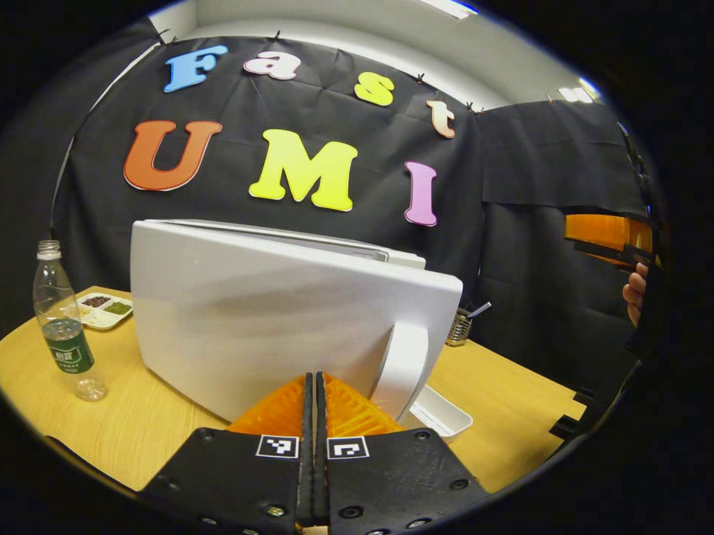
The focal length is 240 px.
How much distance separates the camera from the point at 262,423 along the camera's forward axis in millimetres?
78

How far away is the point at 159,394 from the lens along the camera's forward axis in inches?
6.86

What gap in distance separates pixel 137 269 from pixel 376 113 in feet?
3.177

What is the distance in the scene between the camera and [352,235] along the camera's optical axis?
770 mm

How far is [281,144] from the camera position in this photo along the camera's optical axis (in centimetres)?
62.8

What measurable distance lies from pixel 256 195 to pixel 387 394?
66.9cm

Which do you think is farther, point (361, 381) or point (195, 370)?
point (195, 370)

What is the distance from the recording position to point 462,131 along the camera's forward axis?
2.994ft

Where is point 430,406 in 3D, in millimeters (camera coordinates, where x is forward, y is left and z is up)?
(277, -114, -223)

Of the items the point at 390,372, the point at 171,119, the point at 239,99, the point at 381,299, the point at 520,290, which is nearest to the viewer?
the point at 390,372

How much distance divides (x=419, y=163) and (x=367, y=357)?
0.911 metres

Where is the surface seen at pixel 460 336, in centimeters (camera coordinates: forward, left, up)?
(56.6, -27.8, -20.4)

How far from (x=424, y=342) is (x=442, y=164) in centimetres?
97.1

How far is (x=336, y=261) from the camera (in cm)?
13.6

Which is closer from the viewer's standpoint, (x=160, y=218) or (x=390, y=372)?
(x=390, y=372)

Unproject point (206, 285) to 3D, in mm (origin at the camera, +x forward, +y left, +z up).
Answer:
(149, 110, -15)

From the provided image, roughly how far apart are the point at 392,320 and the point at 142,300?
244mm

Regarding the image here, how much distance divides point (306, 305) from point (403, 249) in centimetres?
73.8

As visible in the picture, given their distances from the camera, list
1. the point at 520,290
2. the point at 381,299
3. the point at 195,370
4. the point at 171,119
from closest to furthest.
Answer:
the point at 381,299, the point at 195,370, the point at 171,119, the point at 520,290

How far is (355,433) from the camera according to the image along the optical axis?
7.7 cm

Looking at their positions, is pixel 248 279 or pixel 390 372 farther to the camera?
pixel 248 279

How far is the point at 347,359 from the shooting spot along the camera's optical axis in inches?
5.55

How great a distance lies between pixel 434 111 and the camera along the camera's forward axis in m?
0.863
